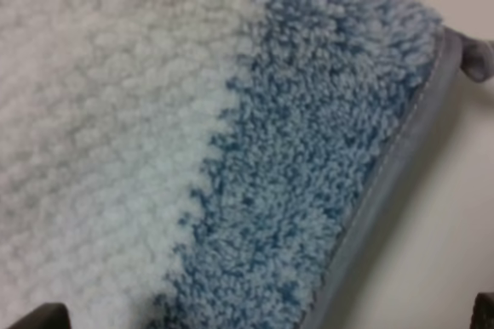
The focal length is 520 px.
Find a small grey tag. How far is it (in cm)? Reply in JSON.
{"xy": [488, 59], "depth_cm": 14.9}
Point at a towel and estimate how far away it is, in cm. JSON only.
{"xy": [387, 170], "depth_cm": 13.6}
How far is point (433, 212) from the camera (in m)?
0.172
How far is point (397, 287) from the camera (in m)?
0.178
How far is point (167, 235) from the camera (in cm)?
14.7
